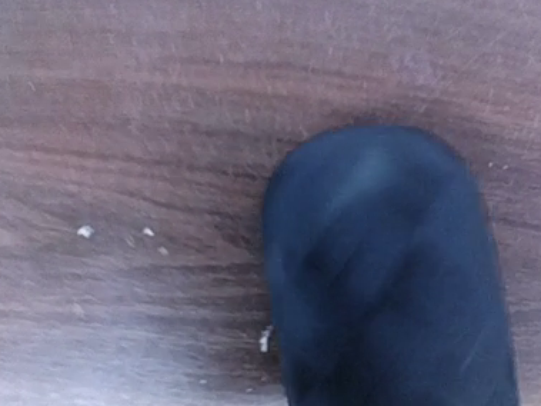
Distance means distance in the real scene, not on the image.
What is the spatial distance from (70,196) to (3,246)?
0.031m

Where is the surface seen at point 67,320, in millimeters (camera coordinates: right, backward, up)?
(-68, -147, -37)

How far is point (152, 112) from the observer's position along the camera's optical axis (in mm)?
151

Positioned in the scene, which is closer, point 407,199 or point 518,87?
point 407,199

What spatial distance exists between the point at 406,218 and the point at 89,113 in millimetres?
106

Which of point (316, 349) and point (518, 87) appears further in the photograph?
point (518, 87)

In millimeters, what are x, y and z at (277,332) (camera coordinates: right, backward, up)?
(2, -132, -36)

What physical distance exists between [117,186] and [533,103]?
140 millimetres

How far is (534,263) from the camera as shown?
14.2 centimetres

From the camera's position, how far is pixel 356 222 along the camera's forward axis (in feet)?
0.390

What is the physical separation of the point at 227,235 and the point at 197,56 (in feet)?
0.191

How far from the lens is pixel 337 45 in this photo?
15.0cm

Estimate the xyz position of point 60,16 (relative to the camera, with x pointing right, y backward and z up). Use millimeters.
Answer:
(-76, -156, 67)

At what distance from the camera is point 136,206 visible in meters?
0.149

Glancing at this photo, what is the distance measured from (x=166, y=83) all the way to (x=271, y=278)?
0.071 meters

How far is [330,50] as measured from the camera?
15.0 cm

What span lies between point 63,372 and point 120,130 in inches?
3.19

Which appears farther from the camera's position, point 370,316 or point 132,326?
point 132,326

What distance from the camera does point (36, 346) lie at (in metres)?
0.147

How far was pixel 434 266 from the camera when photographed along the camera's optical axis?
11.5 cm

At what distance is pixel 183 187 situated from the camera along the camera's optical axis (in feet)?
0.488
